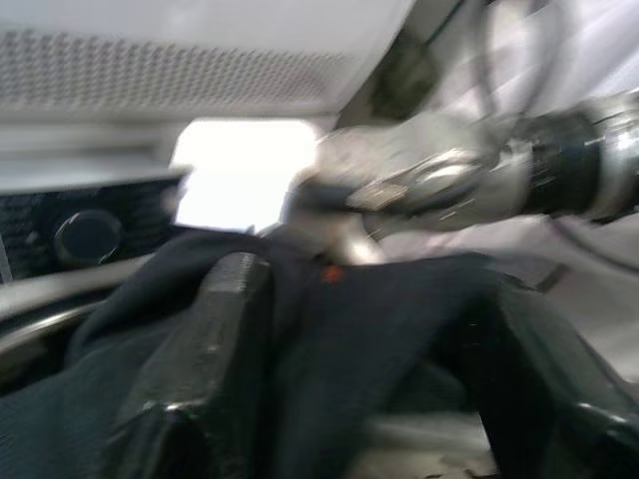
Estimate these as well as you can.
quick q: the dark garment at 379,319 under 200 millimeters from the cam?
yes
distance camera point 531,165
roughly 183 millimeters
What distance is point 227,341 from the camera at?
roughly 63 millimeters
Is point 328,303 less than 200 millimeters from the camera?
yes
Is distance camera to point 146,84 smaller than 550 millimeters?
yes
